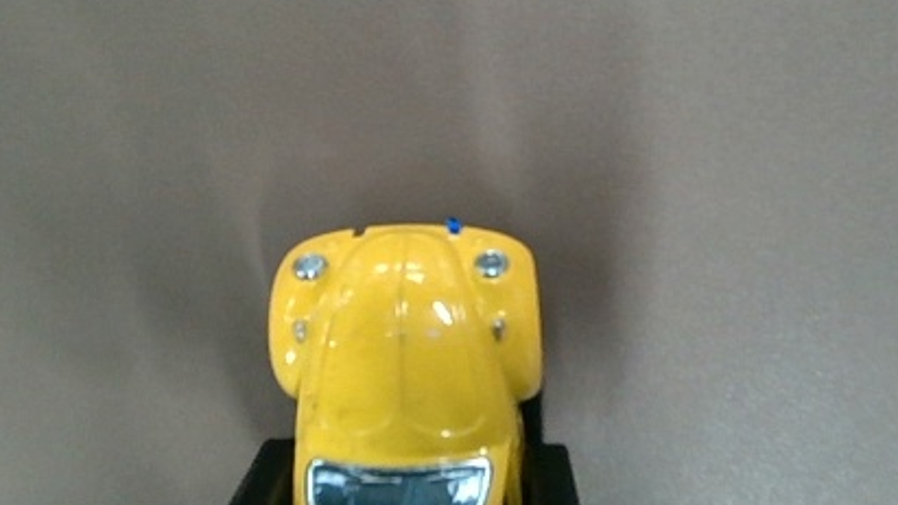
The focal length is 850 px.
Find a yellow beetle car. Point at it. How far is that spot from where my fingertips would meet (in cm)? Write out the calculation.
Where the fingertips would meet: at (419, 490), depth ≈ 16.4 cm
Yellow beetle car: at (405, 326), depth ≈ 13.4 cm
Forward = object depth − fingertip depth = 13.4 − 16.4 = -3.0 cm
Right of the fingertips ≈ 0.0 cm
Down from the fingertips ≈ -3.7 cm
Straight-line distance = √(forward² + right² + down²) = √((-3.0)² + 0.0² + (-3.7)²) = 4.8 cm
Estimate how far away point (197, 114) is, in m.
0.154
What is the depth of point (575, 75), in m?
0.148
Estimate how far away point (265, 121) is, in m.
0.153
